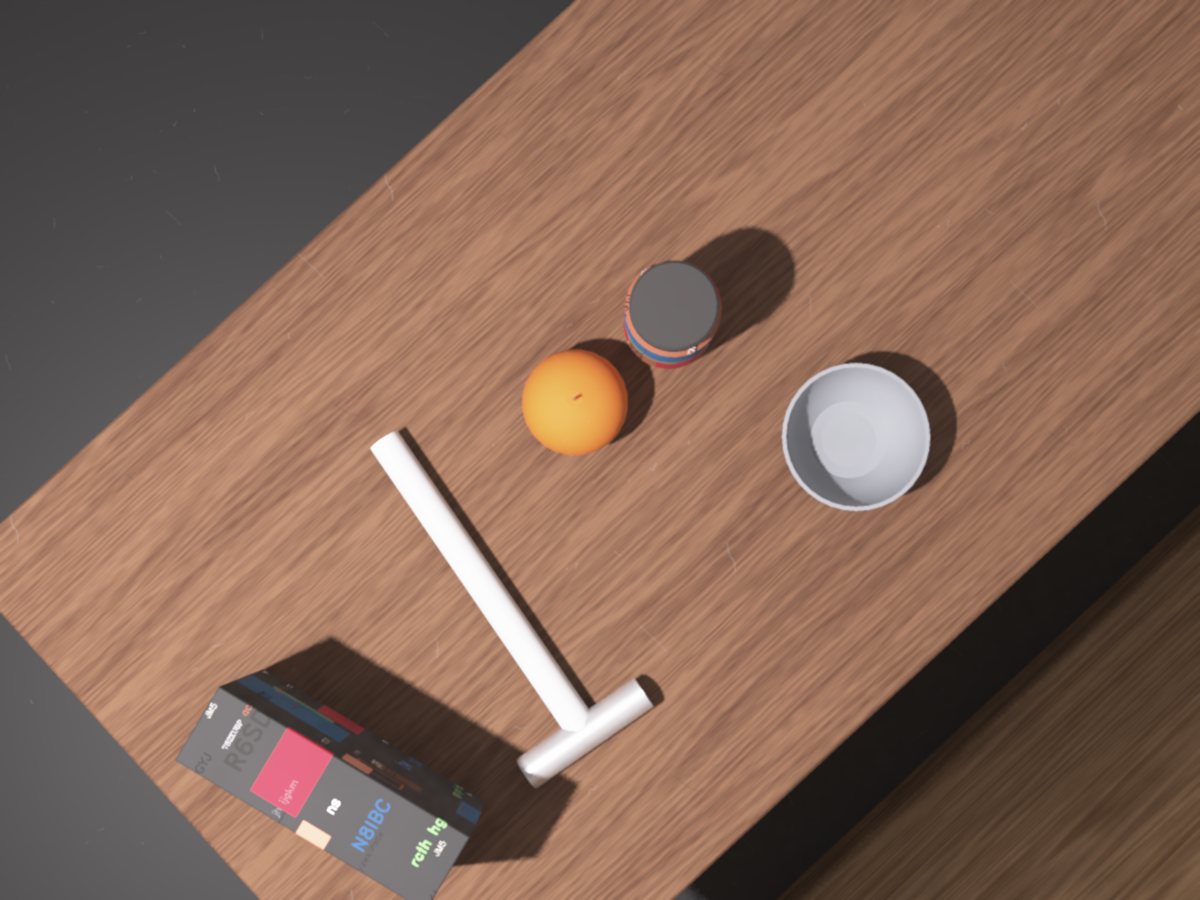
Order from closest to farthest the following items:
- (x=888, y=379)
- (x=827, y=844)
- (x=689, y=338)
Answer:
(x=689, y=338) < (x=888, y=379) < (x=827, y=844)

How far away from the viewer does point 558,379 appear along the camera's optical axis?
139.9 centimetres

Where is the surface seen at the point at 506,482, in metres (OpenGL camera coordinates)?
(-0.073, -0.025, -1.467)

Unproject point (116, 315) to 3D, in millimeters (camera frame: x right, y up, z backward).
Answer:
(-595, 166, -2315)

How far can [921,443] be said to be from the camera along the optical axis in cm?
143.0

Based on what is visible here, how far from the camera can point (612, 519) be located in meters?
1.47

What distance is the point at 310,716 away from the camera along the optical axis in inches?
54.29

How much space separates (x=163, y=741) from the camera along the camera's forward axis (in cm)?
145.9

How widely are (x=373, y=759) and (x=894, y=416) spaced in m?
0.47

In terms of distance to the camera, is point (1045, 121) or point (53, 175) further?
point (53, 175)

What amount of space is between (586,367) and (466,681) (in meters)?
0.27

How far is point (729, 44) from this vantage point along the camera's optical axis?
1.48 meters

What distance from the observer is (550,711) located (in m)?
1.46

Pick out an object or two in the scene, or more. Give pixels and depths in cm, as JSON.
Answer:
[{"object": "bowl", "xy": [856, 437], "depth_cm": 146.4}, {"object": "hammer", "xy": [512, 627], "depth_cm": 143.7}]

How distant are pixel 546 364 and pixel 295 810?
37.5 centimetres

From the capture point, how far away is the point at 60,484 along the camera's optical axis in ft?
4.82

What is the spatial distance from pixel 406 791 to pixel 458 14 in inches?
50.41

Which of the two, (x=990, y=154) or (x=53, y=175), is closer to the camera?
(x=990, y=154)
